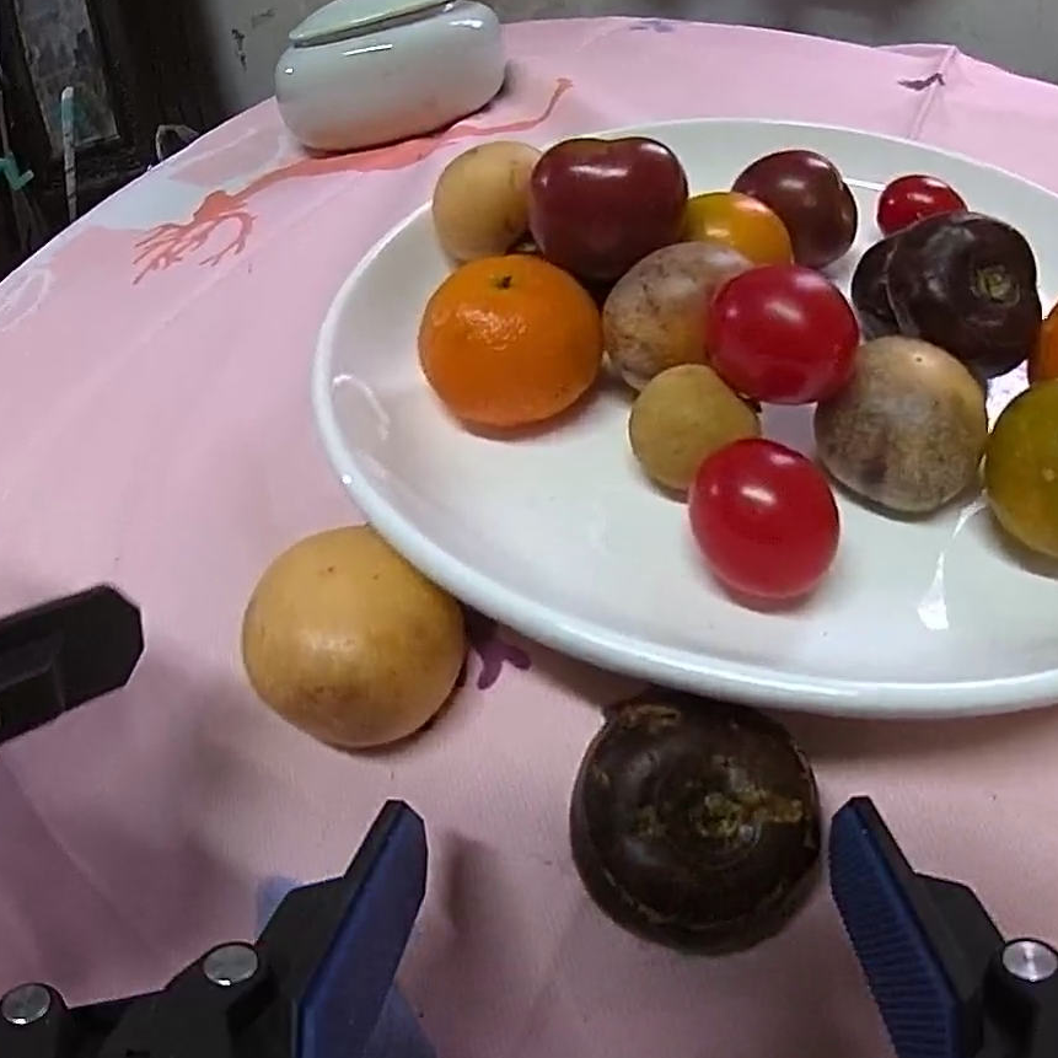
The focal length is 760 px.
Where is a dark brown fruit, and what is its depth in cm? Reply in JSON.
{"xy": [692, 825], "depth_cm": 11.4}
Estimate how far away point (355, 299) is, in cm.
18.5
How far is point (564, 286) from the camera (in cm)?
16.6
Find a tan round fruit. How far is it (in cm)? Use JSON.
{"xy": [350, 642], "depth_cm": 12.6}
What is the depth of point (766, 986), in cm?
11.5
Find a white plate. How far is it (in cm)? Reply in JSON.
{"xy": [549, 531], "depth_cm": 16.4}
